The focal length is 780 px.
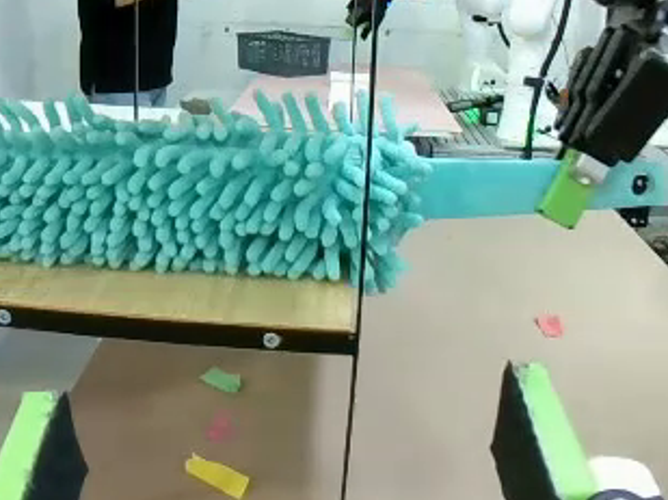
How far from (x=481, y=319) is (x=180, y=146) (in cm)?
44.0

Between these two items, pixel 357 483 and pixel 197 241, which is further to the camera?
pixel 357 483

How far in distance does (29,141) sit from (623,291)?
0.653m

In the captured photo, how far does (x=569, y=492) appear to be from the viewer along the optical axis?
0.107 meters

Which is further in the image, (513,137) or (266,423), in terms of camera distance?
(513,137)

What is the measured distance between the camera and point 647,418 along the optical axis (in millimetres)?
581

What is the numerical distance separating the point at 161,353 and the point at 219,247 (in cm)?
27.2

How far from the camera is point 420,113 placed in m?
2.079

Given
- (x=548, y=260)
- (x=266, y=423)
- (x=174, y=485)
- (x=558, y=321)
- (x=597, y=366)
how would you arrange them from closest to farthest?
(x=174, y=485), (x=266, y=423), (x=597, y=366), (x=558, y=321), (x=548, y=260)

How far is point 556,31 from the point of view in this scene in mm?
1978

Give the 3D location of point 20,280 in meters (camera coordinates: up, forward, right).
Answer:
(-0.017, 0.367, -0.154)

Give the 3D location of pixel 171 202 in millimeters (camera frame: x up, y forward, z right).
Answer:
(23, 378, -79)

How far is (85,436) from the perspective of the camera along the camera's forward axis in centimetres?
51.7

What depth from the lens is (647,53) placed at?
33.1 centimetres

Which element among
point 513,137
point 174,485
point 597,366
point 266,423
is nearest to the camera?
point 174,485

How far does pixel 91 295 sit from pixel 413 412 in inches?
11.84

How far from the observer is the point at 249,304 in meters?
0.364

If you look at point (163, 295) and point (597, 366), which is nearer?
point (163, 295)

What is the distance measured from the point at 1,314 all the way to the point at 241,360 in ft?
1.005

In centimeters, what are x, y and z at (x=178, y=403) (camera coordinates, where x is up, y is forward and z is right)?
(-11.5, 56.7, -11.3)

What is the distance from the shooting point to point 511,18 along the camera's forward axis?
78.17 inches

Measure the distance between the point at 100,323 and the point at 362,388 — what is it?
11.96 inches

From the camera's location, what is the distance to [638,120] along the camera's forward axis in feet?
1.143
